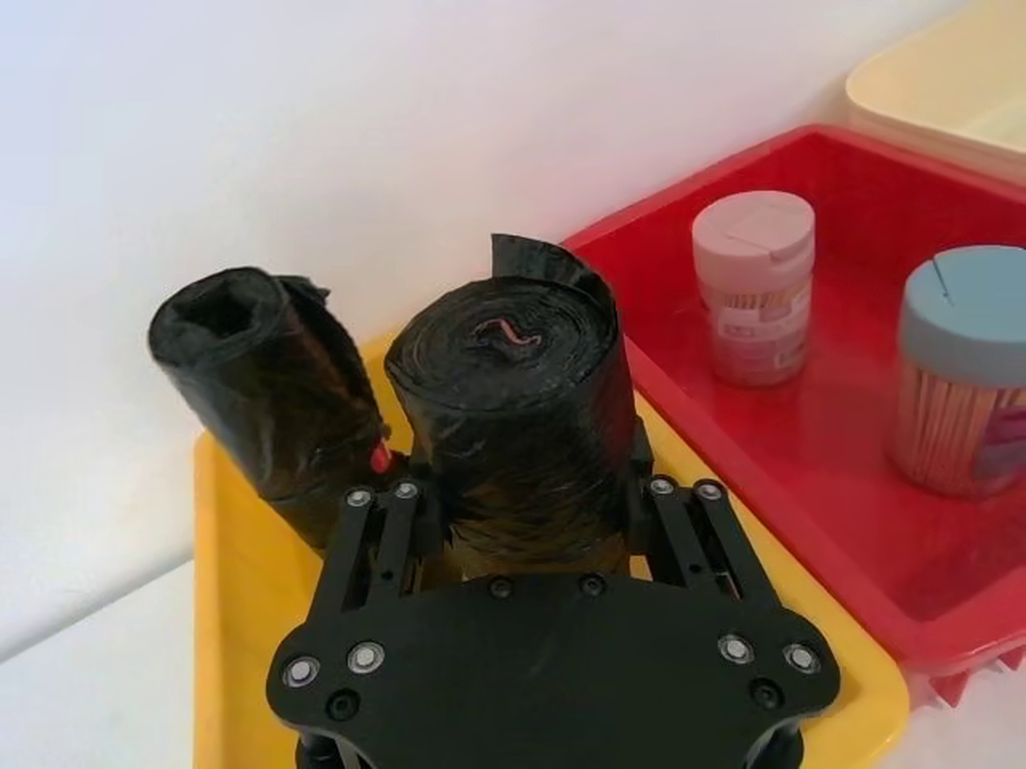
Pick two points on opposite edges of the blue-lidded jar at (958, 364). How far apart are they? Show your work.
Real size ≈ 9.2 cm
Opposite edges: (958, 247), (958, 495)
Apparent size = 495 - 247 = 248 px
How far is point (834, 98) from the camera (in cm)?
37.3
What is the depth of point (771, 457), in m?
0.275
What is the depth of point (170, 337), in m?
0.169
